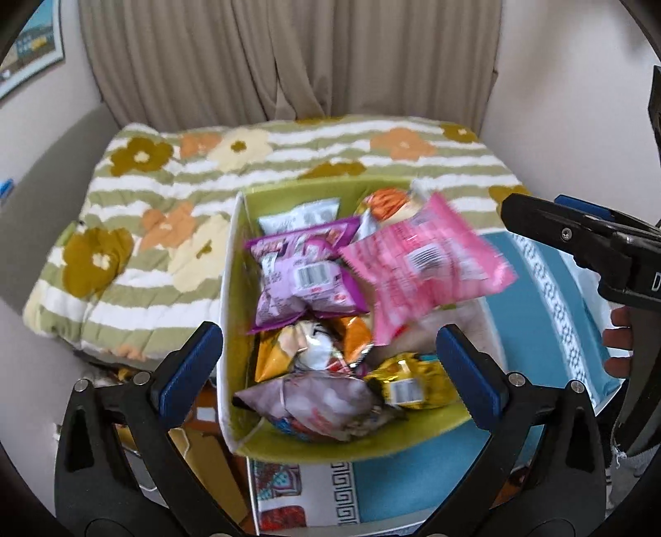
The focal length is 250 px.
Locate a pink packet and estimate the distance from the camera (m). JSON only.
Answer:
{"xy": [426, 264], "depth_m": 0.193}

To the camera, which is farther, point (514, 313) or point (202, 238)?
point (202, 238)

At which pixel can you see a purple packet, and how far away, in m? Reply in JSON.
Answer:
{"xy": [306, 277], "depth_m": 0.237}

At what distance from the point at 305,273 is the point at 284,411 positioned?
12.8 cm

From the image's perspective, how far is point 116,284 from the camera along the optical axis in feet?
1.944

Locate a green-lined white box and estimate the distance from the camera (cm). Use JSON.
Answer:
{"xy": [232, 289], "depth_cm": 25.2}

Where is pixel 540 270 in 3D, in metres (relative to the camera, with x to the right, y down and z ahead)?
(0.469, 0.033, 0.415)

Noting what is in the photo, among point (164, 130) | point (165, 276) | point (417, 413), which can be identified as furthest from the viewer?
point (164, 130)

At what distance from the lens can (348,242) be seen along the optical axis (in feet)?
0.900

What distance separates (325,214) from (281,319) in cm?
16.8

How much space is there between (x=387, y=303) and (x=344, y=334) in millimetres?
69

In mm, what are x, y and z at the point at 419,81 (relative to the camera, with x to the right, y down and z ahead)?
(514, -983, 1113)

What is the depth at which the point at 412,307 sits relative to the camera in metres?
0.201

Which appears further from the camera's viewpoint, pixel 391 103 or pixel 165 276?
pixel 391 103

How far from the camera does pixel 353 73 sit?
1.067 meters

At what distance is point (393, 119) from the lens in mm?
1195

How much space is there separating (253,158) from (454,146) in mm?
966

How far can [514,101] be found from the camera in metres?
0.891

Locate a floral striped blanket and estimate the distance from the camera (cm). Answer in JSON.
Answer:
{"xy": [165, 223], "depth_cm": 74.3}

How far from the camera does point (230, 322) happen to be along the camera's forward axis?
0.231 metres

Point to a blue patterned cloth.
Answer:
(550, 314)

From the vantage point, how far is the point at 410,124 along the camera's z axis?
3.840 ft
